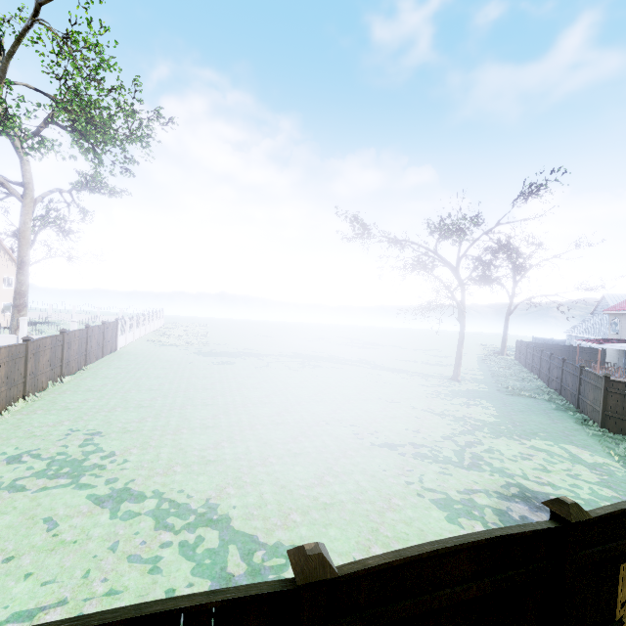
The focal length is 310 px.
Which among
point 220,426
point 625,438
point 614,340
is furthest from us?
point 614,340

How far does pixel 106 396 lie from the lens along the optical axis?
45.0 ft

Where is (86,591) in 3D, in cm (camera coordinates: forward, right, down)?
(474, -343, 421)

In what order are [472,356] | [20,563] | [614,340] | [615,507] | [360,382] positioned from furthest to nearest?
[472,356] > [614,340] > [360,382] > [20,563] > [615,507]

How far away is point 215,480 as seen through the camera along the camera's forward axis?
25.9 ft

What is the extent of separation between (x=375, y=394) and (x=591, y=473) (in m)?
9.16

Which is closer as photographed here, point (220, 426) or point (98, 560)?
point (98, 560)

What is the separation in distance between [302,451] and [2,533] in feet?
22.2

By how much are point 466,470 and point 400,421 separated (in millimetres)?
4038

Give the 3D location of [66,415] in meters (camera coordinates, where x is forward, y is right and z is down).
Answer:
(11.36, -8.96, 3.71)

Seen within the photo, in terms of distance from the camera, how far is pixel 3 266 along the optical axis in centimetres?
3572

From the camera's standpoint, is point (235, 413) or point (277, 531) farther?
point (235, 413)

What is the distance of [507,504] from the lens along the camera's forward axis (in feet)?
25.5

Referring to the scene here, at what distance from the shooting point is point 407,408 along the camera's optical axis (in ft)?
49.7

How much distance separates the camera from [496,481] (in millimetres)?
8836

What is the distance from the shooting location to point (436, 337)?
7019 cm

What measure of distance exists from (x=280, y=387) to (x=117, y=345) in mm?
16098

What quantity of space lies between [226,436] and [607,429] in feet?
52.5

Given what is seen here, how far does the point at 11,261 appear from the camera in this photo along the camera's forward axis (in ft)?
122

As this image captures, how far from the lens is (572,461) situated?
10.5 metres

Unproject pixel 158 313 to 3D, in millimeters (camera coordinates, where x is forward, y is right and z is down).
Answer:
(46219, -22748, 72)

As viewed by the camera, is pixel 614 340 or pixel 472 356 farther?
pixel 472 356

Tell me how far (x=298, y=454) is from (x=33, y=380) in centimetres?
1188
